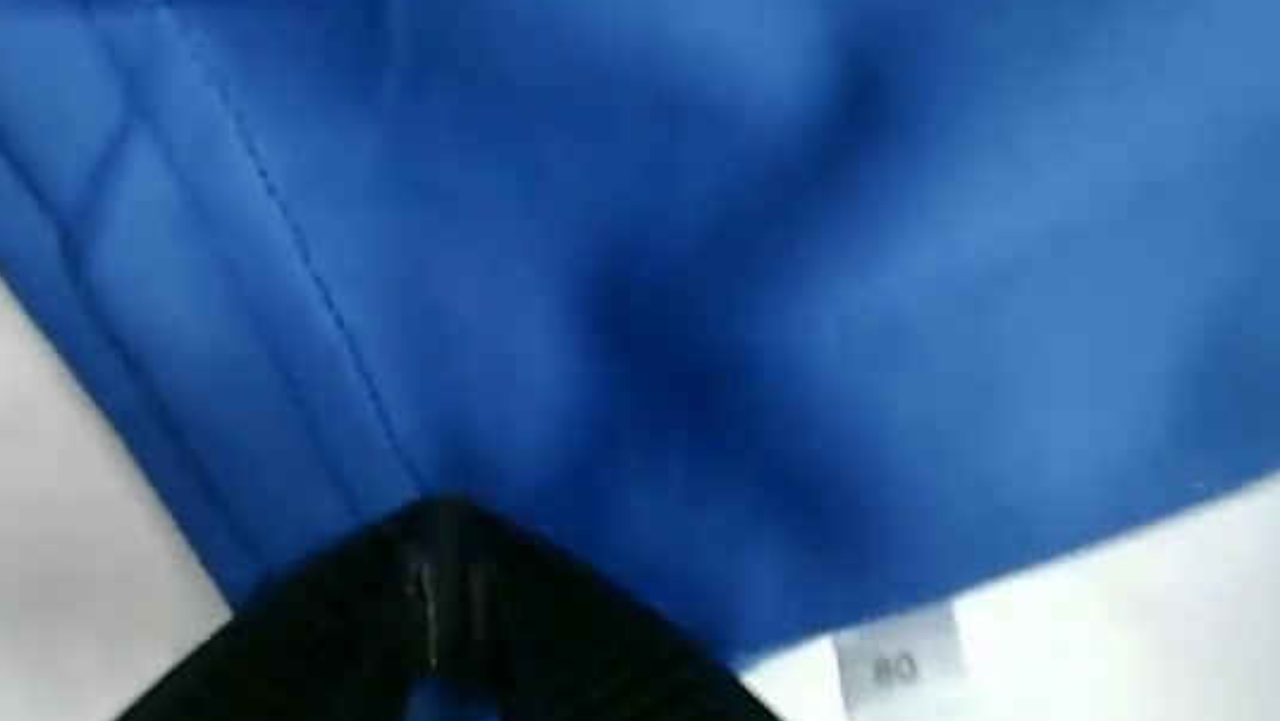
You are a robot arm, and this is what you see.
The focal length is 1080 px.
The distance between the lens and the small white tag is 14.0 cm.
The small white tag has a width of 1.6 cm.
